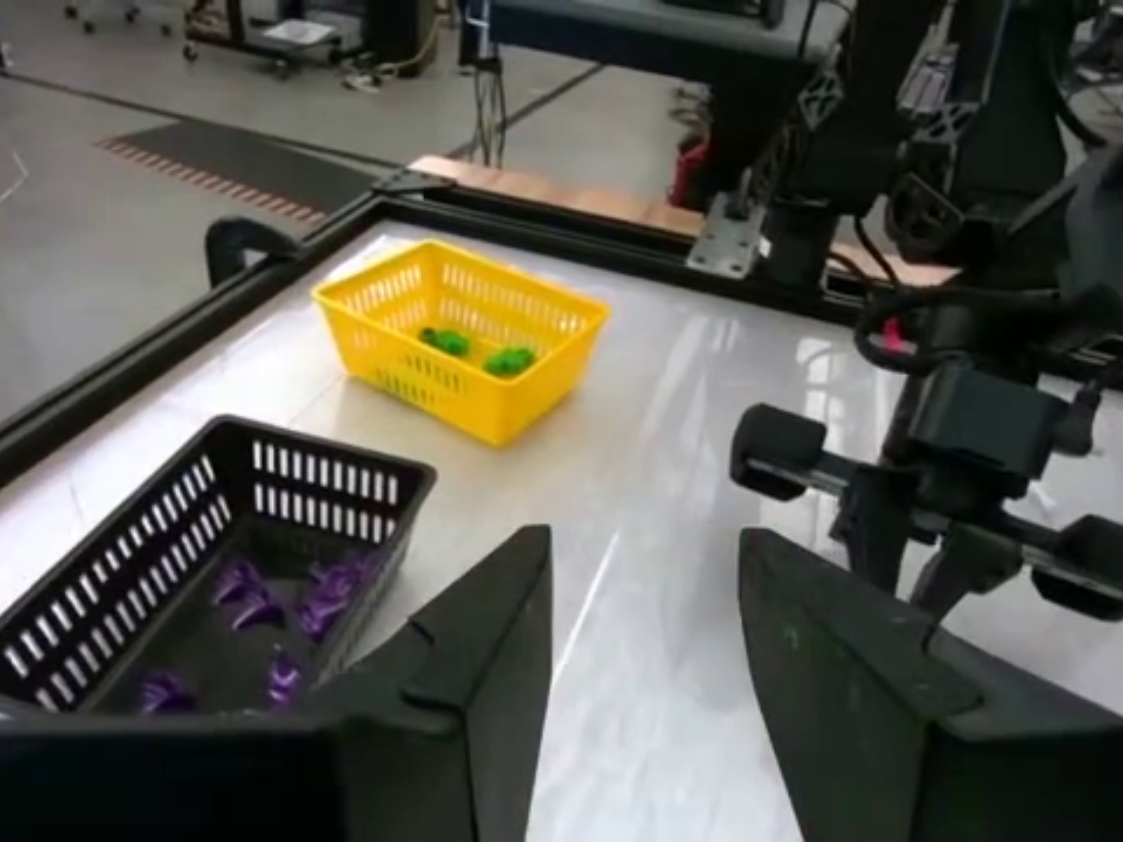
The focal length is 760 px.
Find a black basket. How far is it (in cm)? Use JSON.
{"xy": [288, 501], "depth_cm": 36.5}
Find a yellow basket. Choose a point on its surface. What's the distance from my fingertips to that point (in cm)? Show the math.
Where the fingertips would meet: pixel (650, 560), depth ≈ 11.0 cm
Yellow basket: pixel (436, 288), depth ≈ 53.2 cm
Ahead = object depth - fingertip depth = 53.2 - 11.0 = 42.2 cm
Right of the fingertips ≈ -11.1 cm
Down from the fingertips ≈ -11.7 cm
Distance = √(ahead² + right² + down²) = √(42.2² + (-11.1)² + (-11.7)²) = 45.2 cm
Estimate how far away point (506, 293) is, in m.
0.508
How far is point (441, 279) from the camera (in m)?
0.530
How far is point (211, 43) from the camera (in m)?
4.166
